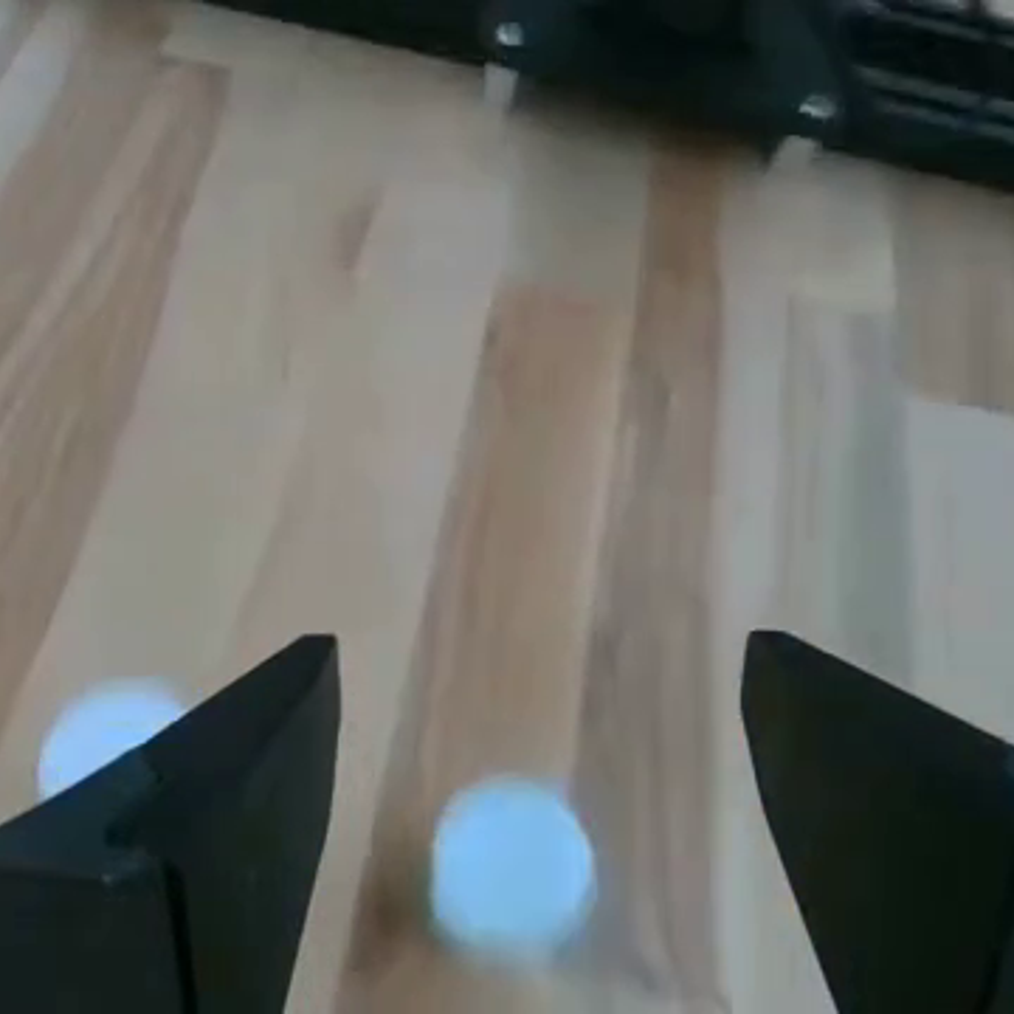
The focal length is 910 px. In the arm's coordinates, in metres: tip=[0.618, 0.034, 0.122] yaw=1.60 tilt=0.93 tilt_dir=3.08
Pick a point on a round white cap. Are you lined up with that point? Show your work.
Round white cap: at (514, 883)
Spot straight below the gripper: (408, 864)
Error right in the image ≈ 0.012 m
Error up in the image ≈ -0.014 m
Image right, in the arm's axes = (cos(yaw), sin(yaw)) = (cos(1.60), sin(1.60)) = (-0.029, 1.000)
Image up, in the arm's axes = (-sin(yaw), cos(yaw)) = (-1.000, -0.029)
Move = error right × image right + error up × image up = 0.012 × (-0.029, 1.000) + (-0.014) × (-1.000, -0.029) = (0.014, 0.012) m
New position = tip + move = (0.618, 0.034) + (0.014, 0.012) = (0.632, 0.046) m
Length of the move = √(0.014² + 0.012²) = 0.018 m
Lined up (within 0.02 m)? 0.018 < 0.02, so yes
